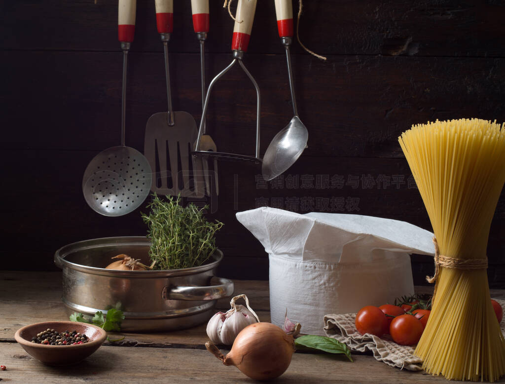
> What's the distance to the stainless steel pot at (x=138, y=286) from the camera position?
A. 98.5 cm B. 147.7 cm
A
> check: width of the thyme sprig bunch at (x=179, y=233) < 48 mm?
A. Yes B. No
B
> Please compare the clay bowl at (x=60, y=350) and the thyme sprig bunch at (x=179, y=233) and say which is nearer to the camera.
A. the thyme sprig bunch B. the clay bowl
B
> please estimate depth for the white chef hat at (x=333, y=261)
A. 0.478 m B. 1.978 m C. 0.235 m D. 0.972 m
D
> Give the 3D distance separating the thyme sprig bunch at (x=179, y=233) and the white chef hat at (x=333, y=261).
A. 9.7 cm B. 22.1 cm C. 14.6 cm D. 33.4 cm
B
